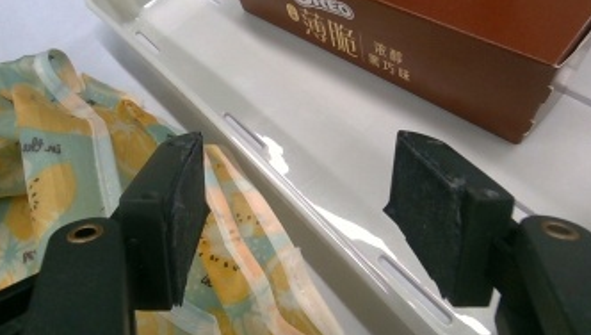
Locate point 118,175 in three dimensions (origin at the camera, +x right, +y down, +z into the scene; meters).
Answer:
(-0.065, 0.003, 0.140)

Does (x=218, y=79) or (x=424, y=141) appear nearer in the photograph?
(x=424, y=141)

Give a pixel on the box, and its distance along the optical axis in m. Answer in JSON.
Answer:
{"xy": [417, 24], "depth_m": 0.160}

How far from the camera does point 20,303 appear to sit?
6.6 centimetres

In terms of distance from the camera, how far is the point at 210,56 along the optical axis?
0.816ft

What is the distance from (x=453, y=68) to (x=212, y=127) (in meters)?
0.121

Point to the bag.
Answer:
(8,150)

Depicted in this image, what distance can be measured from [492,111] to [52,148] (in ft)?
0.574

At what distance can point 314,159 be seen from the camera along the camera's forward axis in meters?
0.197

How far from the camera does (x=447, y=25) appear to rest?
0.152 m

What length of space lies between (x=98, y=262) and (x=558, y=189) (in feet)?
0.579

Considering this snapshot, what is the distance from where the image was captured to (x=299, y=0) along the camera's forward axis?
0.667ft

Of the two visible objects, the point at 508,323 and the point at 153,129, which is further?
the point at 153,129

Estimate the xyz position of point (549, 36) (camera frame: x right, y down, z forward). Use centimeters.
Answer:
(9.0, -4.7, 14.0)

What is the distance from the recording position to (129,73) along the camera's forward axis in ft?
0.852

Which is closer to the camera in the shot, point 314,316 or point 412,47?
point 314,316

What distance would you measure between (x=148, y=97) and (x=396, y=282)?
18.5 cm

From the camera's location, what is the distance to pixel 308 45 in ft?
0.772

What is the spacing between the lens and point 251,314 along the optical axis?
0.136 metres
